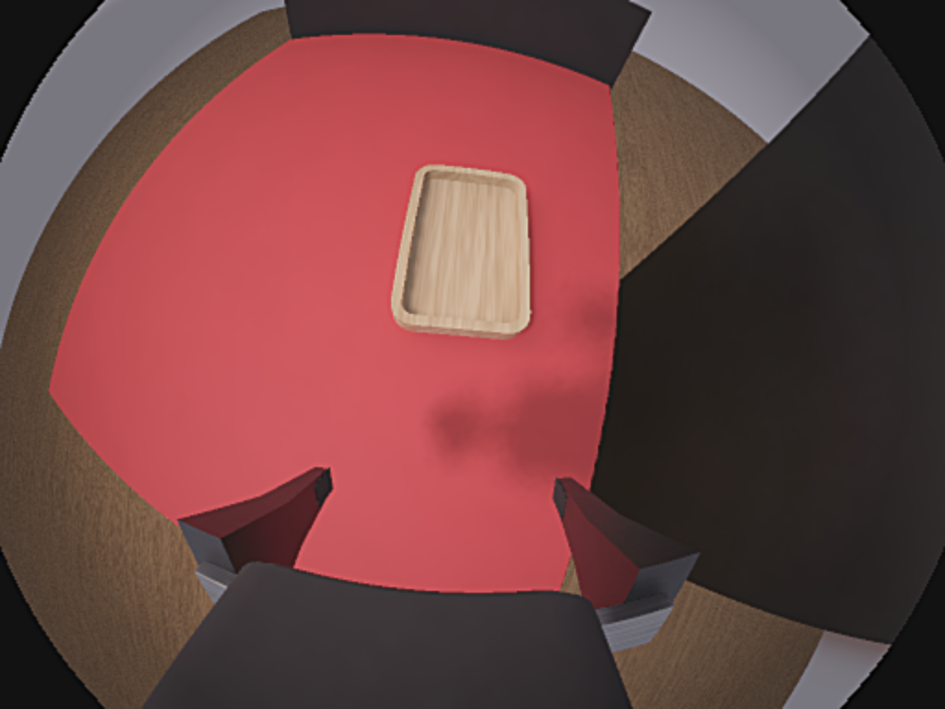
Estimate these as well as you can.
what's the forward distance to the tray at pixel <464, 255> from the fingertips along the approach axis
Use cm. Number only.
15.8
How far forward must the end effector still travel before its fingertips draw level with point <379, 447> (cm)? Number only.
9.2
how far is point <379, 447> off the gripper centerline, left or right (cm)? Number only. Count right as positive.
-5.3
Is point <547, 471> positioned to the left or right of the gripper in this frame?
right
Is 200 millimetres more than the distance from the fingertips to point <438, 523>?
yes
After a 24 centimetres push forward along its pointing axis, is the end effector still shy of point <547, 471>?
no
